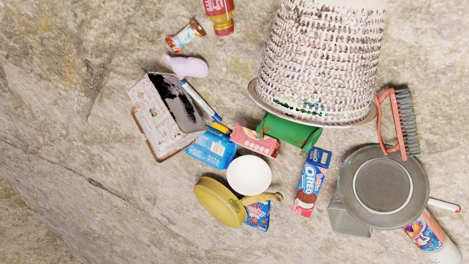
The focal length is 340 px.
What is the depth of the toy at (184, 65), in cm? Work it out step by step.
Edge pixels: (167, 62), (208, 66)
Actual span ≈ 9.9 cm
Apparent span = sqrt((208 - 167)^2 + (66 - 62)^2) = 41 px
Depth = focal length * actual span / apparent span = 340 * 9.9 / 41 = 82.1 cm
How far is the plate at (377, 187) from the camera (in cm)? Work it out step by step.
Edge pixels: (336, 187), (430, 187)
Actual span ≈ 19.3 cm
Apparent span = 430 - 336 = 94 px
Depth = focal length * actual span / apparent span = 340 * 19.3 / 94 = 69.8 cm
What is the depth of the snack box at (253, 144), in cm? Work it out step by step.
Edge pixels: (229, 140), (282, 162)
Actual span ≈ 13.8 cm
Apparent span = sqrt((282 - 229)^2 + (162 - 140)^2) = 57 px
Depth = focal length * actual span / apparent span = 340 * 13.8 / 57 = 82.3 cm
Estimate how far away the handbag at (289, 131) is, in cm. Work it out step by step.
Edge pixels: (257, 125), (316, 142)
Actual span ≈ 13.4 cm
Apparent span = sqrt((316 - 257)^2 + (142 - 125)^2) = 61 px
Depth = focal length * actual span / apparent span = 340 * 13.4 / 61 = 74.7 cm
